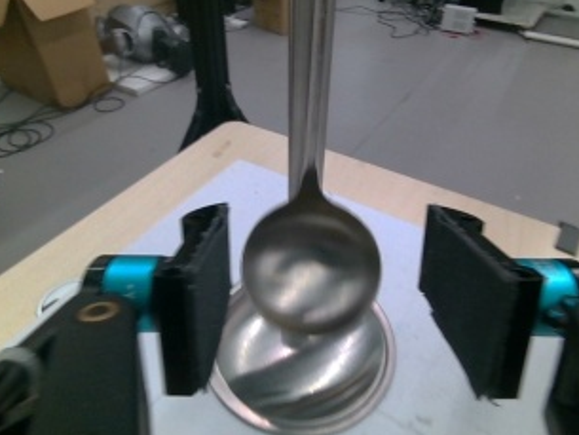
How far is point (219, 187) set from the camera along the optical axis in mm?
462

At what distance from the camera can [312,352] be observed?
0.306m

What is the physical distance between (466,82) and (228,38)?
1537 mm

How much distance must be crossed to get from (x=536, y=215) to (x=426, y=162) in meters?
0.445

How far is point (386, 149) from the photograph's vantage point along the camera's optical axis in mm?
1748

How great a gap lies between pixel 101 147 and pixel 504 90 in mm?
2061

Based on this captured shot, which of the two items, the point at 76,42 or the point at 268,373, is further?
the point at 76,42

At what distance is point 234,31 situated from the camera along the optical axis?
2874mm

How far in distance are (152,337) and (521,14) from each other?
3780mm

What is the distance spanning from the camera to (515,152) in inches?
68.96

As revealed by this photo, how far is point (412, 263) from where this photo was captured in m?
0.386

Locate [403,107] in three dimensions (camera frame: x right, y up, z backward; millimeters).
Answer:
(565, 546, -2043)

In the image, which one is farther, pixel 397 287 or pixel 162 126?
pixel 162 126

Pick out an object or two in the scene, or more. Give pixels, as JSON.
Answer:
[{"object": "ladle", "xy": [310, 264]}]

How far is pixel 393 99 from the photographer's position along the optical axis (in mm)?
2114

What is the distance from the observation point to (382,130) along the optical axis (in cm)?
187.7

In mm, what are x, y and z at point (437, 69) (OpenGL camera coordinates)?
(877, 877, -2434)

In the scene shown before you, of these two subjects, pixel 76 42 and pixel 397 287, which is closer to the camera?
pixel 397 287
